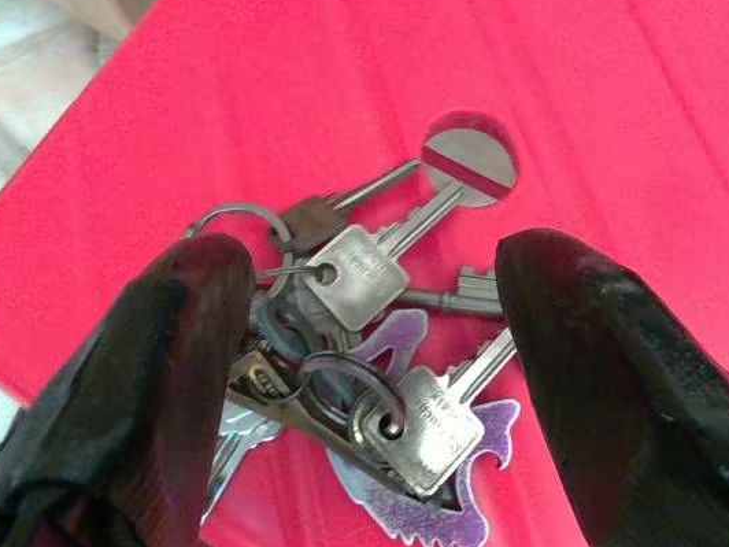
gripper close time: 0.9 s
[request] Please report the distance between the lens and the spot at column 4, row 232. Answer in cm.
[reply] Looks like 16.4 centimetres.
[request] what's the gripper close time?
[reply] 0.9 s
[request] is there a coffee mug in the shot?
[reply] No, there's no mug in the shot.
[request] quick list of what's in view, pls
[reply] gripper fingers, bunch of keys, metal rings, purple keyring piece, red surface
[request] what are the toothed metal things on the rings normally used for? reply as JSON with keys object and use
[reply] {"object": "keys", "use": "opening and closing locks"}
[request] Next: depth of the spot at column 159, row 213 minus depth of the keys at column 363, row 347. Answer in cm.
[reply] By about 2.7 centimetres.
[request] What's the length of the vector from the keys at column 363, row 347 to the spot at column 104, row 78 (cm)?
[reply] roughly 12.8 centimetres
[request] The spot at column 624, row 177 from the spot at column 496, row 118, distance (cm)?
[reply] Roughly 3.8 centimetres in a straight line.
